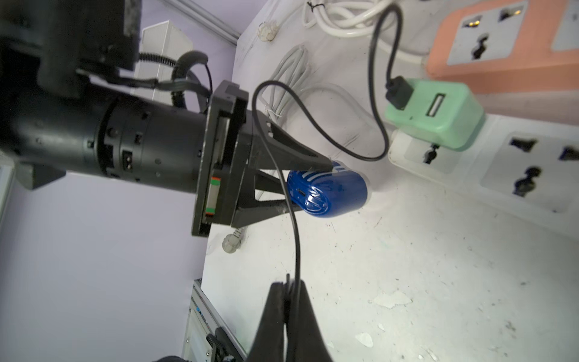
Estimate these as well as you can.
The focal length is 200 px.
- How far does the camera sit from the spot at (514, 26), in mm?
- 128 mm.
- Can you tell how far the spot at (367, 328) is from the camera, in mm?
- 197 mm.
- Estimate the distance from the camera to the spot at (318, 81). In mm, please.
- 313 mm.
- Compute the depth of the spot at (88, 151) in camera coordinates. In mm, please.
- 124 mm.
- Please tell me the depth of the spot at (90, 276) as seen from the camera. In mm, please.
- 474 mm.
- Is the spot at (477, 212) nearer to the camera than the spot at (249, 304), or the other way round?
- The spot at (477, 212).
